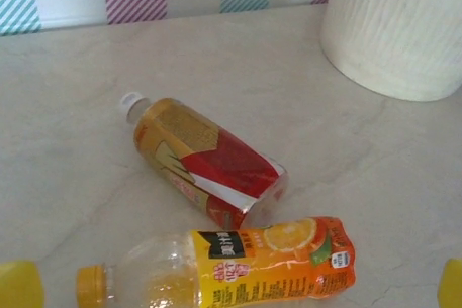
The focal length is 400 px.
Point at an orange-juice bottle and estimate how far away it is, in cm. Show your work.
Location: (196, 274)
Endpoints: (77, 288), (353, 256)
Apparent size = √((353 - 77)² + (288 - 256)²) = 278 px
True size ≈ 19.9 cm
Distance from the camera = focal length · true size / apparent size = 400 · 19.9 / 278 = 28.6 cm
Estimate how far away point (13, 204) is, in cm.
35.0
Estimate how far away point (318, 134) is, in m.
0.466
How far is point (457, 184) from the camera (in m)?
0.442
